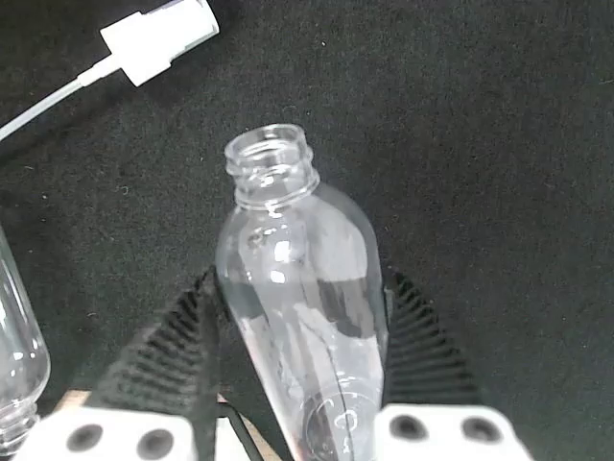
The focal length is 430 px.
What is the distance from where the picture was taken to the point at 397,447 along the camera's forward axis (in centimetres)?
7.2

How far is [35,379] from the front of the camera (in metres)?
0.183

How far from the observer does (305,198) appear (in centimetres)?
12.1

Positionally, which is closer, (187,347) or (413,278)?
(187,347)

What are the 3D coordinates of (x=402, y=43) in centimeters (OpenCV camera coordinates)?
(4.5, -8.1, 19.6)

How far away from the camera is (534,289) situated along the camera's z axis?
0.223 meters

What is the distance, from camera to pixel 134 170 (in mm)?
189

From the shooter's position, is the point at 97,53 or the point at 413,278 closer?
the point at 97,53

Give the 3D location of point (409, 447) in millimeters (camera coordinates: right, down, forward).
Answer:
(18, 36, 72)

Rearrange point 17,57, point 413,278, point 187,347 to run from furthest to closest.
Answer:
point 413,278 → point 17,57 → point 187,347

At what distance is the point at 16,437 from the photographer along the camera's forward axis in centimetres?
17.5

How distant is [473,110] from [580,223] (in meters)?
0.082

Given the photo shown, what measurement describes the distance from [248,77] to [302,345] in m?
0.120

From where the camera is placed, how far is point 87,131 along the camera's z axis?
185 mm

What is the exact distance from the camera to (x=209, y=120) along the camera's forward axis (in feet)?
0.625

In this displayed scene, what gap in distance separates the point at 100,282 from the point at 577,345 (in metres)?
0.241

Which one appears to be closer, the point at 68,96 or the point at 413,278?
the point at 68,96

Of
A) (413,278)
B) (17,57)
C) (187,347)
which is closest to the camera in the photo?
(187,347)

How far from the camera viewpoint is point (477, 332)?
0.733 ft

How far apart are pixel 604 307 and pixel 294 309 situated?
0.641ft

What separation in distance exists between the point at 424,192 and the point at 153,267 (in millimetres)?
131

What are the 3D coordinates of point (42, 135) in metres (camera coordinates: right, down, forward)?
(-0.108, -0.037, 0.183)

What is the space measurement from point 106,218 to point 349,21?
137 millimetres
